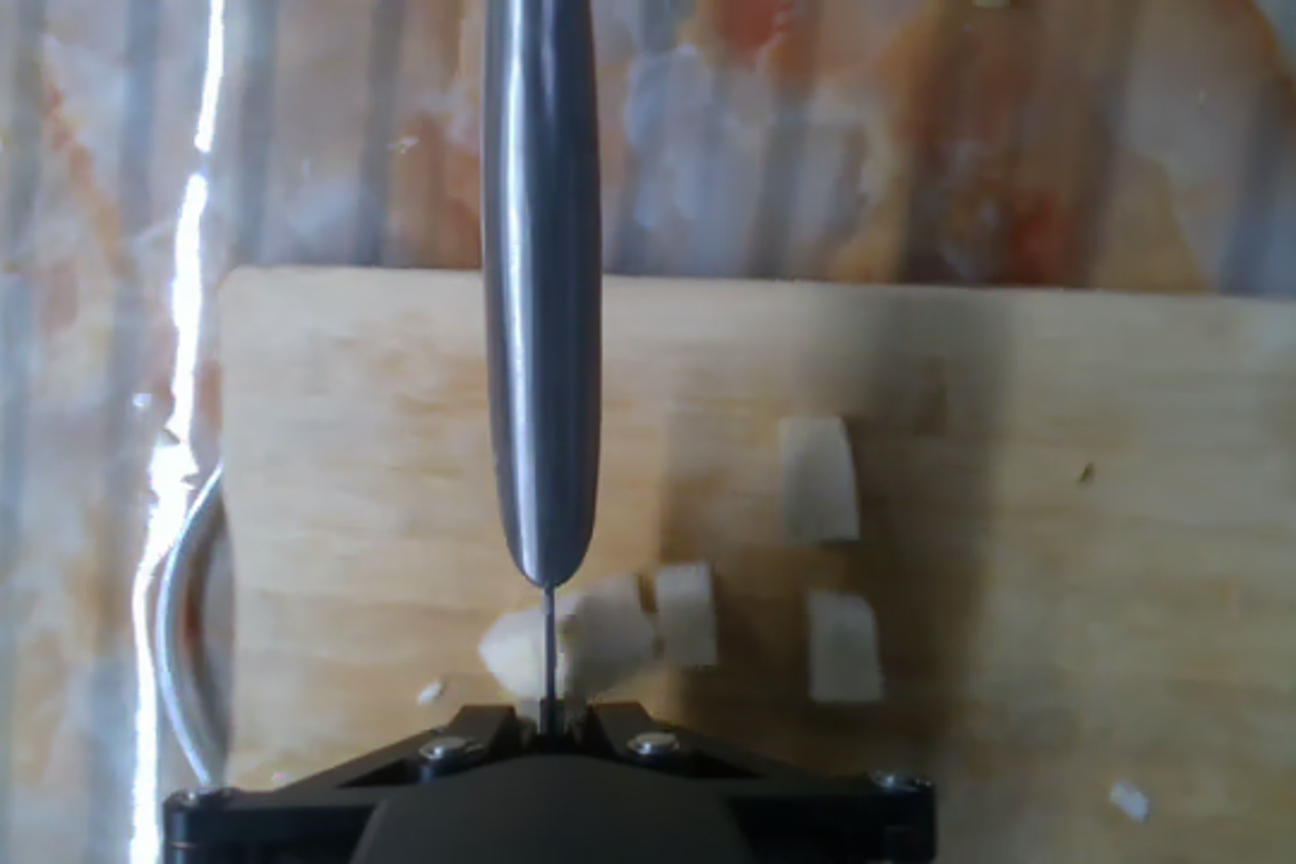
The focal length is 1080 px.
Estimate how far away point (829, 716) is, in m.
0.297
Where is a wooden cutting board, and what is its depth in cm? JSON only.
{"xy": [1088, 562], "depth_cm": 27.9}
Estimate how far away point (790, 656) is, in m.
0.298
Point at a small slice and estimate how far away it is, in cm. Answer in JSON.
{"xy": [685, 579], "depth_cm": 29.3}
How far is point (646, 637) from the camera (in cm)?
28.6
